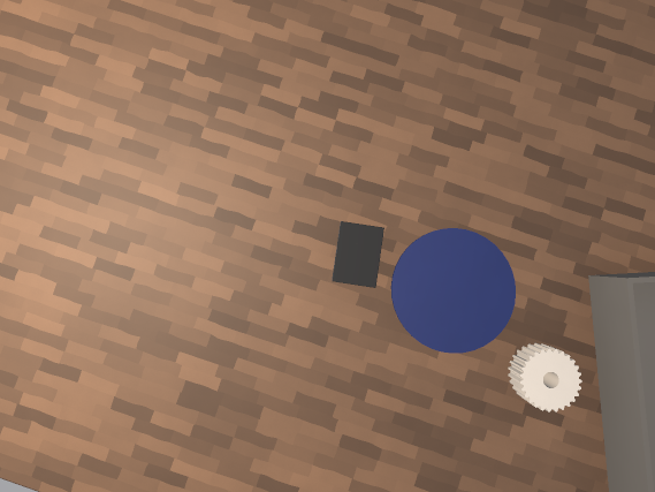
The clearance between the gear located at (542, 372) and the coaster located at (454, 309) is 2.0 cm.
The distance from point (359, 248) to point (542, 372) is 16.5 cm.
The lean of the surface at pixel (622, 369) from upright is 0°.
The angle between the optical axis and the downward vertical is 1°.
